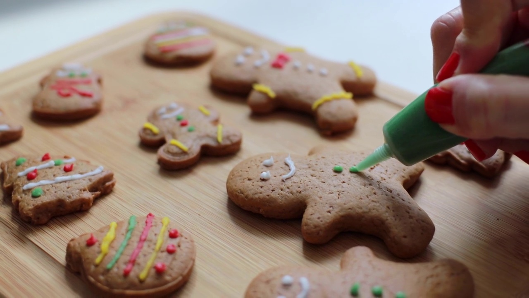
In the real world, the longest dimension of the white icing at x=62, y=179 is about three centimetres.
